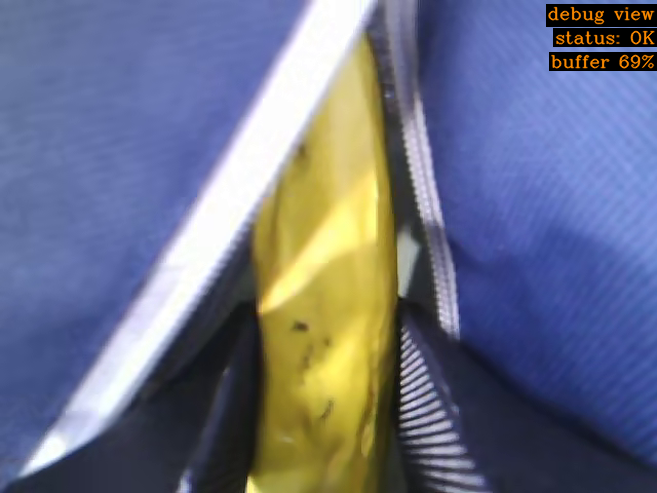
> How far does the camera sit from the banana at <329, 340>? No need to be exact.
The camera is 4 inches from the banana at <329, 340>.
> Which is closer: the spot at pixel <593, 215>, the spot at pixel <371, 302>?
The spot at pixel <593, 215>.
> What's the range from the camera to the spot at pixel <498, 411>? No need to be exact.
3 inches.
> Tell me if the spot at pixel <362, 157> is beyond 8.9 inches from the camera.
No
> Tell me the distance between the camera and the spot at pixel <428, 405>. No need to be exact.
Looks like 3 inches.
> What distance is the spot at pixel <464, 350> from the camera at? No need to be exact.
4 inches from the camera.
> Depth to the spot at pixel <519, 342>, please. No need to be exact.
3 inches from the camera.
